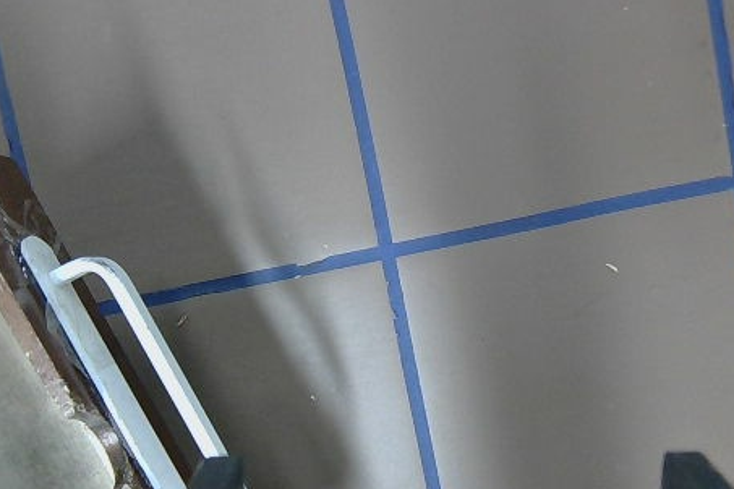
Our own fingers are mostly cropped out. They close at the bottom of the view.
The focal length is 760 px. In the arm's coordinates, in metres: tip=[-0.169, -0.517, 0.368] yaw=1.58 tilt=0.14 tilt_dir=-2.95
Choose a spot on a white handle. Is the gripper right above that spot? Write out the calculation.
White handle: pixel (55, 277)
Going straight down, the gripper lands at: (442, 312)
Gap right in the image ~ -0.191 m
Gap up in the image ~ 0.034 m
Image right, in the arm's axes = (cos(yaw), sin(yaw)) = (cos(1.58), sin(1.58)) = (-0.009, 1.000)
Image up, in the arm's axes = (-sin(yaw), cos(yaw)) = (-1.000, -0.009)
Move = gap right * image right + gap up * image up = -0.191 * (-0.009, 1.000) + 0.034 * (-1.000, -0.009) = (-0.032, -0.191) m
New position = tip + move = (-0.169, -0.517) + (-0.032, -0.191) = (-0.201, -0.708) m
Length of the move = sqrt((-0.032)**2 + (-0.191)**2) = 0.194 m
Lined up (within 0.02 m)? 0.194 >= 0.02, so no
